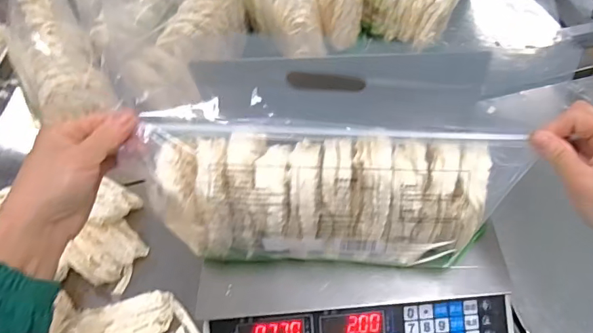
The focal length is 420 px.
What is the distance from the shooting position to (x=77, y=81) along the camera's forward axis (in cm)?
65.8

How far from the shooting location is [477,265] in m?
0.450

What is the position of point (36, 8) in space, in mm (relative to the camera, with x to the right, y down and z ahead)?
(-426, -267, 780)

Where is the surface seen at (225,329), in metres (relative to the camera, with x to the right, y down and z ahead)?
(-0.071, 0.175, 0.486)

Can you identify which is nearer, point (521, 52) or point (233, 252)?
point (233, 252)

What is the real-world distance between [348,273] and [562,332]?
1.020ft

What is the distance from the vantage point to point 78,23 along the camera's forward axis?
70.2cm

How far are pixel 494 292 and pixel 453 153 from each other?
18.7 centimetres

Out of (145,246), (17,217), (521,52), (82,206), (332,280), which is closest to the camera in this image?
(17,217)

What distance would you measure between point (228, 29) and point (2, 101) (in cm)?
43.1

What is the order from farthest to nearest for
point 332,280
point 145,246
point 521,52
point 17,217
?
point 521,52
point 145,246
point 332,280
point 17,217

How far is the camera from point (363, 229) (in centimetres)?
41.1

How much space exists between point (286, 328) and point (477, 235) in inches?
9.36

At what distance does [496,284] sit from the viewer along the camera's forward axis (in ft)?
1.461

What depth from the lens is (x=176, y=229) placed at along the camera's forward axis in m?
0.433

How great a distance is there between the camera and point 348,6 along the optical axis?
0.743m

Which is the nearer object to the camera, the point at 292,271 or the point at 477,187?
the point at 477,187

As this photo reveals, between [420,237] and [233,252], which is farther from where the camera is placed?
[233,252]

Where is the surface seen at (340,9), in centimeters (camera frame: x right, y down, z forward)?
(8.2, -28.3, 74.3)

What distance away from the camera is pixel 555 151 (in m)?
0.307

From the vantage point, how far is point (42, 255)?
0.347 meters

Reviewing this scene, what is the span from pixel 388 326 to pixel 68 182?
13.32 inches

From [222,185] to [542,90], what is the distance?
0.639 metres
